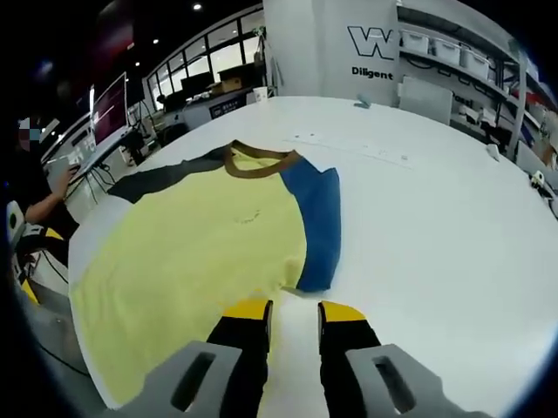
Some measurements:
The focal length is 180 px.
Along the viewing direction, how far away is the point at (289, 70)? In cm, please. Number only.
193.8
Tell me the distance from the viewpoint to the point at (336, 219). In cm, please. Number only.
18.9
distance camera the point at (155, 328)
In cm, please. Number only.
12.2
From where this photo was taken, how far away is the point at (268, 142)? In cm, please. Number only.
38.8
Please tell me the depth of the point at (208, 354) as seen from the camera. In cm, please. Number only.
5.2
